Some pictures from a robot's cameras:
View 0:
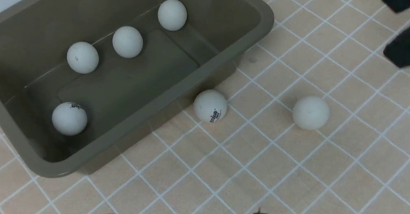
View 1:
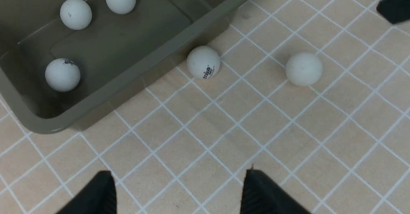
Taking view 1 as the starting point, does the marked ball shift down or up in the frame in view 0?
down

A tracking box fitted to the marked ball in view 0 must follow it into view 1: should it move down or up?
up

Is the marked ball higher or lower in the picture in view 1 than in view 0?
higher

